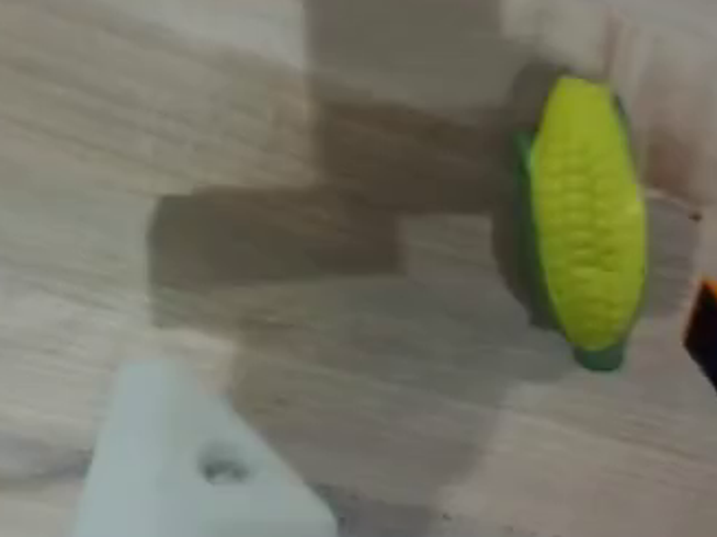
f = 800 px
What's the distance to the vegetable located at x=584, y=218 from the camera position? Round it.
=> 24 centimetres
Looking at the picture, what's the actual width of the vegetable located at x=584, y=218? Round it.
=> 3 centimetres
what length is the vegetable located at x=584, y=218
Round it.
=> 9 centimetres
